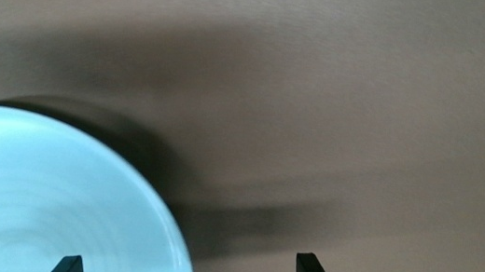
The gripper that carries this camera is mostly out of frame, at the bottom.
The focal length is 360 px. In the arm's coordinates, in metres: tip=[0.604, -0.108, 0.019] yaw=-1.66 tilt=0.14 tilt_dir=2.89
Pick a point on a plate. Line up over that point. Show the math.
Plate: pixel (16, 231)
Spot straight below the gripper: (194, 231)
Offset right in the picture ≈ -0.094 m
Offset up in the picture ≈ 0.002 m
Picture right, in the arm's axes = (cos(yaw), sin(yaw)) = (cos(-1.66), sin(-1.66)) = (-0.089, -0.996)
Picture up, in the arm's axes = (-sin(yaw), cos(yaw)) = (0.996, -0.089)
Move = offset right * picture right + offset up * picture up = -0.094 * (-0.089, -0.996) + 0.002 * (0.996, -0.089) = (0.010, 0.093) m
New position = tip + move = (0.604, -0.108) + (0.010, 0.093) = (0.614, -0.015) m
Distance to move = sqrt(0.010^2 + 0.093^2) = 0.094 m
Lined up to begin with (within 0.02 m)? 0.094 >= 0.02, so no
